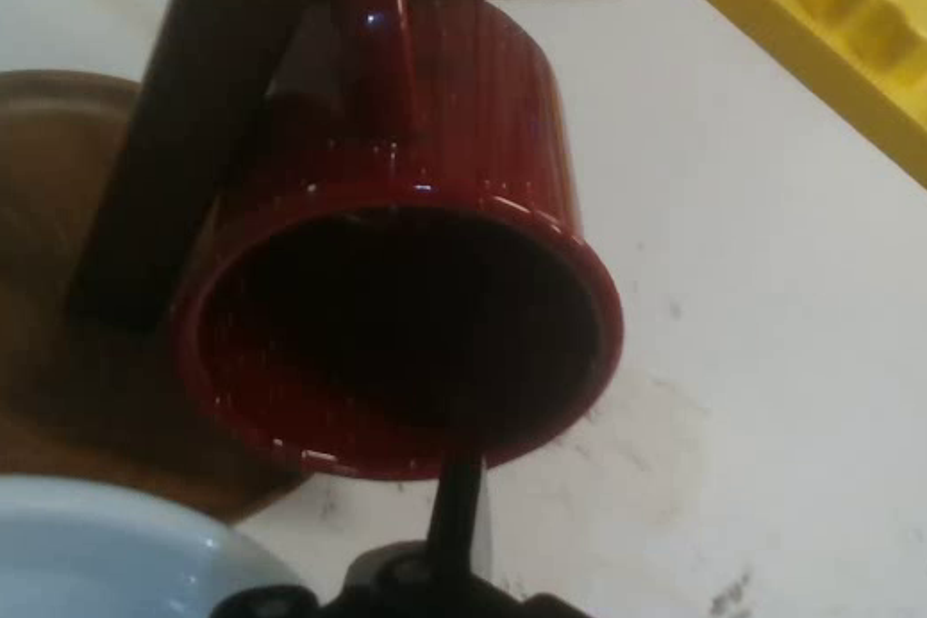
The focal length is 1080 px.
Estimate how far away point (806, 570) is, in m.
0.385
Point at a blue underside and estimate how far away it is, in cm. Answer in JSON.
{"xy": [83, 579], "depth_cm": 21.4}
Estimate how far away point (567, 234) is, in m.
0.218
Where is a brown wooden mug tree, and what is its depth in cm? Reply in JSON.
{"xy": [204, 61], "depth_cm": 21.9}
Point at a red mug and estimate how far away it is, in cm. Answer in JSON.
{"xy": [476, 99], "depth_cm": 23.3}
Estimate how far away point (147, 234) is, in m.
0.259
